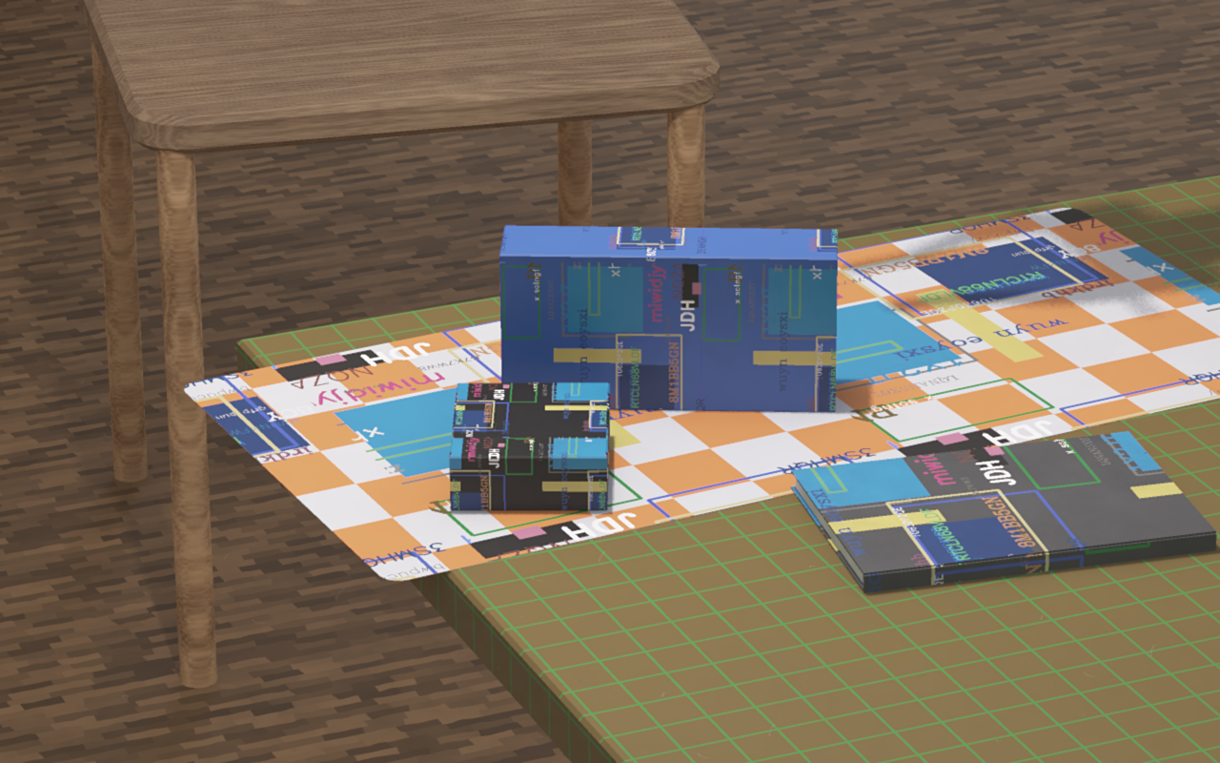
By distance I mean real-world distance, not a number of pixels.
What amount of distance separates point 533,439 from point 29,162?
235.2cm

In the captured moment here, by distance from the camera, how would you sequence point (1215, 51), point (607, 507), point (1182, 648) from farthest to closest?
point (1215, 51), point (607, 507), point (1182, 648)

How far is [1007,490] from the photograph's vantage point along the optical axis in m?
2.262

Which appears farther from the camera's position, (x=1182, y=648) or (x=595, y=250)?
(x=595, y=250)

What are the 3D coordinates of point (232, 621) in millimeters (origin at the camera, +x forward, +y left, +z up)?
(3639, 294, -186)

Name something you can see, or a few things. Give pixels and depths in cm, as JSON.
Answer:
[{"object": "book", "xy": [1000, 511], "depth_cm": 224.0}]

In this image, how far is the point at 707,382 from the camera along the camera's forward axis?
2.367 m

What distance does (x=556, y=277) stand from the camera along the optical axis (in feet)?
7.702

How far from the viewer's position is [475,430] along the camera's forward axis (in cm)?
228.3

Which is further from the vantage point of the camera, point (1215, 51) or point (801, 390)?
point (1215, 51)

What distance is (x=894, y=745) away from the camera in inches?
80.55

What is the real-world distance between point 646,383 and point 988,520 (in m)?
0.222

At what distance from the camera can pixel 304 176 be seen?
14.809 feet

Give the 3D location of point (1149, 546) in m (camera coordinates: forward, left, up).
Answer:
(2.212, -0.255, -0.078)

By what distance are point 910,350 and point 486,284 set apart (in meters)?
1.840

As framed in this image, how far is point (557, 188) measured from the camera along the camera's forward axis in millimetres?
4483

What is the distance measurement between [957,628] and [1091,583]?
8.1cm

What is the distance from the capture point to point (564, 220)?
387.8 centimetres
